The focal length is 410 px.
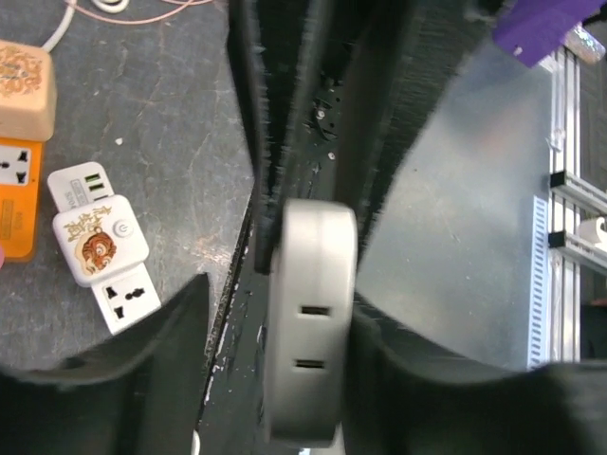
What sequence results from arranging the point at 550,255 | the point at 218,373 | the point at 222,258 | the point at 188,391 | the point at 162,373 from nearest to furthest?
1. the point at 162,373
2. the point at 188,391
3. the point at 218,373
4. the point at 222,258
5. the point at 550,255

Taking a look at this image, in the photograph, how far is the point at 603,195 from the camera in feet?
2.54

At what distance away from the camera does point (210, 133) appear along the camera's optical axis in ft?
1.50

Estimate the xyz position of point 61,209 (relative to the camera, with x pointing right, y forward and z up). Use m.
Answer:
(-0.211, 0.341, 0.016)

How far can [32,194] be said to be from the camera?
0.33m

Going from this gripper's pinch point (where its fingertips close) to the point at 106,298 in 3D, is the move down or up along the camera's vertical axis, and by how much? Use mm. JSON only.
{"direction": "down", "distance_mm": 43}

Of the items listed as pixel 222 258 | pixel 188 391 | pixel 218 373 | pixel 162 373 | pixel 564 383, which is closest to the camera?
pixel 564 383

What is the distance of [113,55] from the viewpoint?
1.380 ft

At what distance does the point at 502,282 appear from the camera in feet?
2.09

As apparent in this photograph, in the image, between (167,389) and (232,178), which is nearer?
(167,389)

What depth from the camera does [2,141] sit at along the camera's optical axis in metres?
0.33

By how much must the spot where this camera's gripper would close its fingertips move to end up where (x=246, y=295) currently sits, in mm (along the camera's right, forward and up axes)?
(-49, 290, -54)

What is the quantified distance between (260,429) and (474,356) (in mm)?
325

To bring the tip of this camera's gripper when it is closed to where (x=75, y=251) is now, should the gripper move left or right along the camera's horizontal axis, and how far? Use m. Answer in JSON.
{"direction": "left", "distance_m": 0.153}

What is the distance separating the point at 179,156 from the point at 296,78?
377 mm

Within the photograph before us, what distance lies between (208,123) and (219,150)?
0.109 feet

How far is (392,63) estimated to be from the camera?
3.42 inches

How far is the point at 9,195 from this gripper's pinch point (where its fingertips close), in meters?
0.29

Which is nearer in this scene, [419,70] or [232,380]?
[419,70]

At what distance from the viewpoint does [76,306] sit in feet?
1.18

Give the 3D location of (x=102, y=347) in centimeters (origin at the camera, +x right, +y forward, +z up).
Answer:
(-4.0, 7.9, -2.4)

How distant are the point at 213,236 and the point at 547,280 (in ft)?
1.83

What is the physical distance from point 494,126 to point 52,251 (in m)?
0.68

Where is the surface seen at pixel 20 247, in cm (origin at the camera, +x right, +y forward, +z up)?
(-23.3, 32.0, -1.7)

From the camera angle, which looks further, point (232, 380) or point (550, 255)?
point (550, 255)

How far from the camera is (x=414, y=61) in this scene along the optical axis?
8.4 centimetres

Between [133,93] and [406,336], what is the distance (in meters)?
0.42
